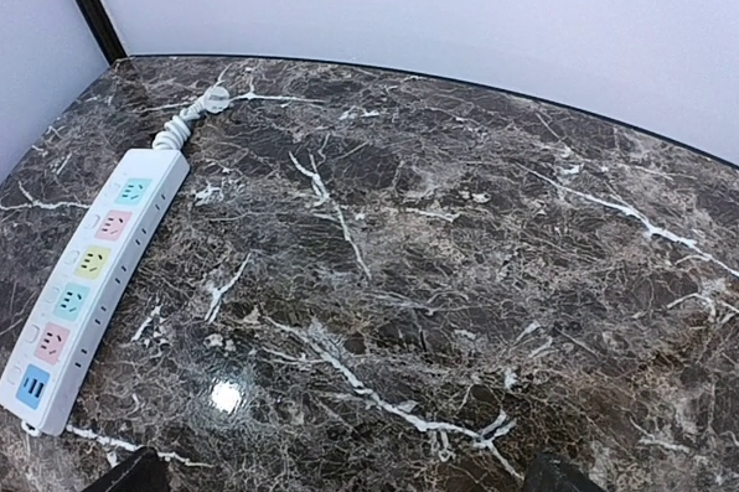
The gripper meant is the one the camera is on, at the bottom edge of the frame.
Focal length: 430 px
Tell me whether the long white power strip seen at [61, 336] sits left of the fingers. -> Yes.
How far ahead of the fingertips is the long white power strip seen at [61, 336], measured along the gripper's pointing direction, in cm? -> The along-axis distance from the fingertips to the long white power strip seen at [61, 336] works out to 18.5 centimetres.
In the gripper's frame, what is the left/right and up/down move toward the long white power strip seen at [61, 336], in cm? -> To line the gripper up with the long white power strip seen at [61, 336] in its own frame, it should move 24.4 centimetres to the left and 10.0 centimetres down.
